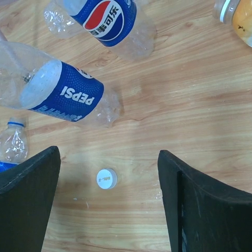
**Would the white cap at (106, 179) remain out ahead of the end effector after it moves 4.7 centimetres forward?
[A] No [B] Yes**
B

